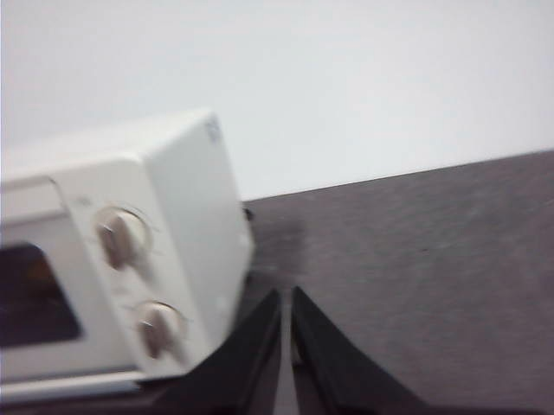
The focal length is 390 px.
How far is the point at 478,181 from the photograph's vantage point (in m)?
0.631

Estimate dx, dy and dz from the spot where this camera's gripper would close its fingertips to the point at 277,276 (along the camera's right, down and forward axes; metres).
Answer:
(-0.009, 0.057, 0.357)

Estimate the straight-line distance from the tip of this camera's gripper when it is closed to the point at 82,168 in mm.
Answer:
191

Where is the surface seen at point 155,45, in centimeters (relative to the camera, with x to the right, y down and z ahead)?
(-21.5, -27.1, 65.8)

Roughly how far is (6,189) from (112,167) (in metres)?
0.077

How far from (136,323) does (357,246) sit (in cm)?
29.8

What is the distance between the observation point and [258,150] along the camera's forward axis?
2.365ft

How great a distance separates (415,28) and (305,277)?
45.2 centimetres

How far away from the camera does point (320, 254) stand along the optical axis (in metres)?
0.508

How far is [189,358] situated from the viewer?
0.307m

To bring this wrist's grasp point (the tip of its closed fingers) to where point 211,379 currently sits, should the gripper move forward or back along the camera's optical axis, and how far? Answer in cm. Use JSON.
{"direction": "back", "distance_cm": 5.0}

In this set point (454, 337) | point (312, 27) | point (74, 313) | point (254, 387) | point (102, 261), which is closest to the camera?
point (254, 387)

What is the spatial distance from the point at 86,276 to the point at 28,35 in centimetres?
58.1

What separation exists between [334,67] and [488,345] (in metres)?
0.497

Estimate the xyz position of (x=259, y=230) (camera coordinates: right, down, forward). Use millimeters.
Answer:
(-39, 39, 622)

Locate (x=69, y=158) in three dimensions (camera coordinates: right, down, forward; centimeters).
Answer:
(-15.1, -3.4, 27.6)

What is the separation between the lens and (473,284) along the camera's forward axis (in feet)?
1.280

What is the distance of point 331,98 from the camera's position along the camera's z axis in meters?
0.680

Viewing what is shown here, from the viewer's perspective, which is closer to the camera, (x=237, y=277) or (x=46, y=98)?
(x=237, y=277)

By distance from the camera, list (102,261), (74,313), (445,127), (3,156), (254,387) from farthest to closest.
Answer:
(445,127)
(3,156)
(74,313)
(102,261)
(254,387)

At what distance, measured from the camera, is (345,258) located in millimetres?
485

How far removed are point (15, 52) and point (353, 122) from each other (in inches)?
23.57

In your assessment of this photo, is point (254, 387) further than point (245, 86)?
No

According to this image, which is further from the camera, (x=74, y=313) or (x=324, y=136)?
(x=324, y=136)

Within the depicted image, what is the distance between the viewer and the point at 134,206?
25.9 centimetres

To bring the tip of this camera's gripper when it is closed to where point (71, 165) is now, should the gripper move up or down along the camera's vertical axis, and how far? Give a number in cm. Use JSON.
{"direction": "up", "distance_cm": 5.6}

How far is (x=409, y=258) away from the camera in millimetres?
456
